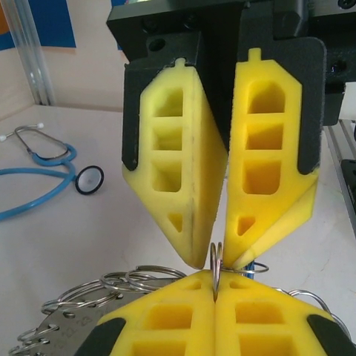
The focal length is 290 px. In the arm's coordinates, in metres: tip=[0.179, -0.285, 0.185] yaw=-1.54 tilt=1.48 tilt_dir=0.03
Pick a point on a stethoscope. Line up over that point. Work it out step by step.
Stethoscope: at (89, 180)
Spot straight below the gripper: (216, 285)
Offset right in the image ≈ -0.187 m
Offset up in the image ≈ 0.306 m
Image right, in the arm's axes = (cos(yaw), sin(yaw)) = (cos(-1.54), sin(-1.54)) = (0.031, -1.000)
Image up, in the arm's axes = (-sin(yaw), cos(yaw)) = (1.000, 0.031)
Move = offset right × image right + offset up × image up = -0.187 × (0.031, -1.000) + 0.306 × (1.000, 0.031) = (0.300, 0.196) m
New position = tip + move = (0.179, -0.285) + (0.300, 0.196) = (0.479, -0.089) m
Length of the move = √(0.300² + 0.196²) = 0.358 m
Lined up before the move (within 0.02 m)? 0.358 ≥ 0.02, so no
